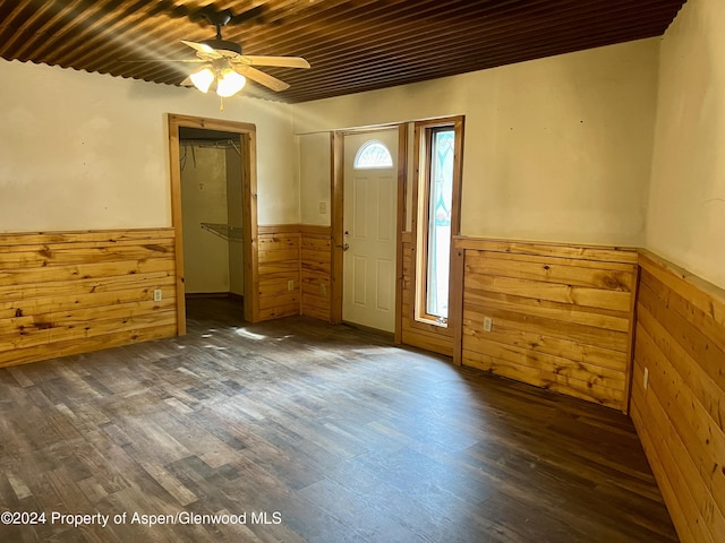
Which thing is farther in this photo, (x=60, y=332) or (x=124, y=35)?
(x=60, y=332)

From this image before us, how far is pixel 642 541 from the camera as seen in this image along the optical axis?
209cm

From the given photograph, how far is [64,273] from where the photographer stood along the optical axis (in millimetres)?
4391

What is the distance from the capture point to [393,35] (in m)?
3.29

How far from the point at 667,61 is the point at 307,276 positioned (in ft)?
13.5

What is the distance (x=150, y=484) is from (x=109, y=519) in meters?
0.28

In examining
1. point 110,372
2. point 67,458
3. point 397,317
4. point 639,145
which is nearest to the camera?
point 67,458

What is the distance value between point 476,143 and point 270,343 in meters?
2.61

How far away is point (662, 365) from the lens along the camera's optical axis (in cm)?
255

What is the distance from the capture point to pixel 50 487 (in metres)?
2.42

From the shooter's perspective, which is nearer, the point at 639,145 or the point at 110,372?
the point at 639,145

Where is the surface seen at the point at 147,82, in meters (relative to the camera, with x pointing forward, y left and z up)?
(4.70, 1.97, 1.74)

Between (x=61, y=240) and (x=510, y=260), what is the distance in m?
3.70

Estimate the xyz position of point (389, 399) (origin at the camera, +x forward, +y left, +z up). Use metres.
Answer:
(3.53, -0.18, -0.88)

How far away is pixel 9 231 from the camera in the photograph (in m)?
4.12

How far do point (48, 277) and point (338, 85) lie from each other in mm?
3037

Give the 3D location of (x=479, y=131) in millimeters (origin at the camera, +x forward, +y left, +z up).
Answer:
(4109, -940, 1121)

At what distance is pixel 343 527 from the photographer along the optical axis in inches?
84.7

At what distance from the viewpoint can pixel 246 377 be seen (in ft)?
13.0

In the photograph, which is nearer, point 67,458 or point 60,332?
point 67,458

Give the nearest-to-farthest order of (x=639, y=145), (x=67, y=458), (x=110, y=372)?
(x=67, y=458) < (x=639, y=145) < (x=110, y=372)

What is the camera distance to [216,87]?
10.8ft

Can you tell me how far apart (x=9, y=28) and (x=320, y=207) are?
10.5 ft
